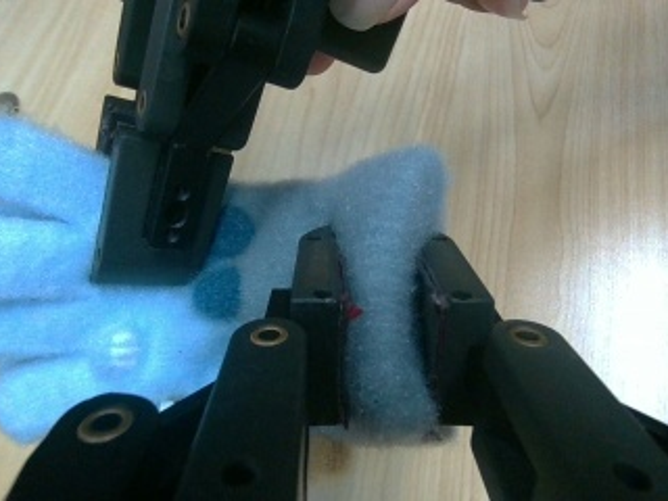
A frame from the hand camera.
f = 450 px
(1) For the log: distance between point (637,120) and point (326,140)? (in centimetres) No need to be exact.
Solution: around 15 centimetres
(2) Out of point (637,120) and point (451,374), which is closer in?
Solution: point (451,374)
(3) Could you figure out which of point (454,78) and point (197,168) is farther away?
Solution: point (454,78)
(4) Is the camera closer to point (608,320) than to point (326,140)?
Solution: yes
